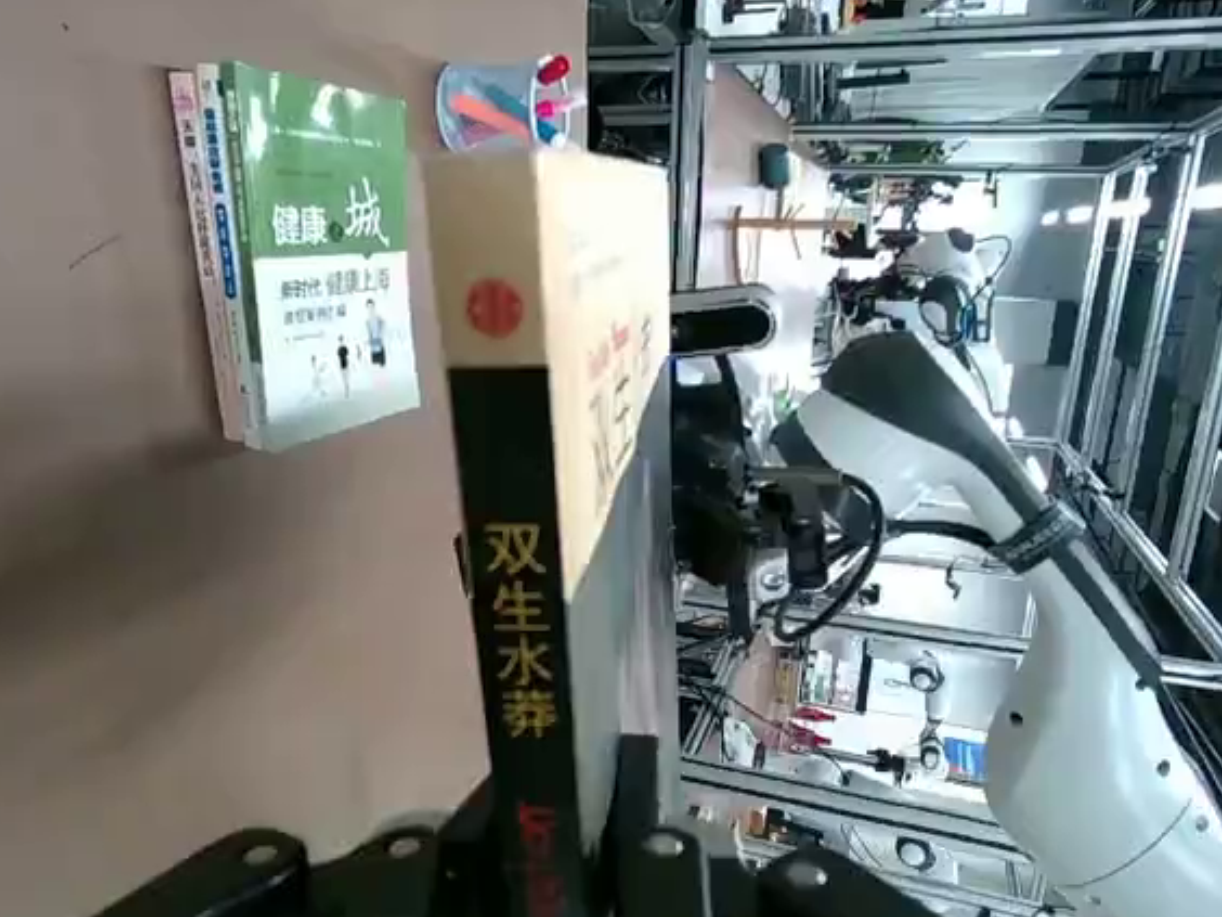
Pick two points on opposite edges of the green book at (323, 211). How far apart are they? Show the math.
Physical size ≈ 23.9 cm
Opposite edges: (312, 80), (342, 430)
Apparent size = √((342 - 312)² + (430 - 80)²) = 351 px
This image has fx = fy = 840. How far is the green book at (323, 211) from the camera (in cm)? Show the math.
Distance = focal length × physical size / apparent size = 840 × 23.9 / 351 = 57.2 cm
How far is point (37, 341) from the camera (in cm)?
44.3
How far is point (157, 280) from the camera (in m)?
0.509
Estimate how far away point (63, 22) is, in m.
0.438
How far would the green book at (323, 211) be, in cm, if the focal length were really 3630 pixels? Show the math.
Distance = focal length × physical size / apparent size = 3630 × 23.9 / 351 = 247.2 cm
